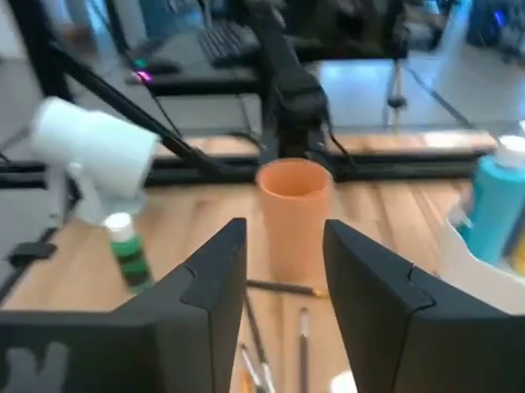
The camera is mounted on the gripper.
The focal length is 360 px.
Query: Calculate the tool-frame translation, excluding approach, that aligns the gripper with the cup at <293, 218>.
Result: right by 26 mm / down by 94 mm
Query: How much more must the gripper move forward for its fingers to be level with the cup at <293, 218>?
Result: 239 mm
